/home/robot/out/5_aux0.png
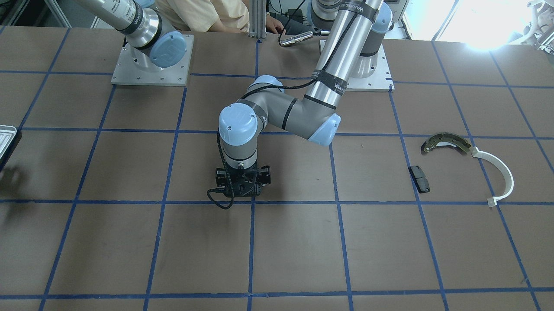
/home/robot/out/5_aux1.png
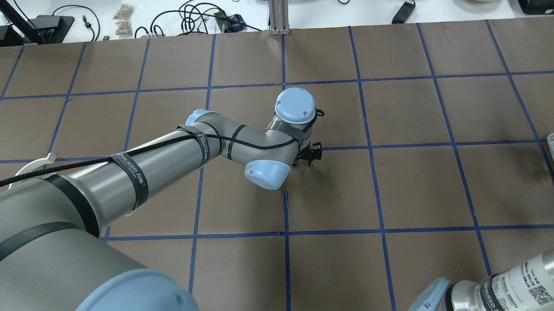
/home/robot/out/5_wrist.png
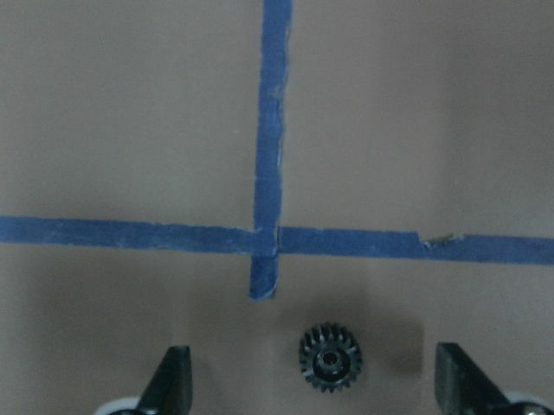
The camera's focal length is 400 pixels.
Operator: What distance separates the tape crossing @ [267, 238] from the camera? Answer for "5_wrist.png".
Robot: 14.7 centimetres
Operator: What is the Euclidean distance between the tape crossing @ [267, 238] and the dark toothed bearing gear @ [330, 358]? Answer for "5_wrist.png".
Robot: 4.9 centimetres
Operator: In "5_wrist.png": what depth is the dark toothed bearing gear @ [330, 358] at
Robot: 14.6 centimetres
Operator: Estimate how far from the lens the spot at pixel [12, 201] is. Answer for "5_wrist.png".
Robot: 14.7 centimetres
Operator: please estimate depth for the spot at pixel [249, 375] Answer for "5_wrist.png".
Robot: 15.3 centimetres
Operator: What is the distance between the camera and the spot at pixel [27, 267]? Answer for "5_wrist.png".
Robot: 15.0 centimetres
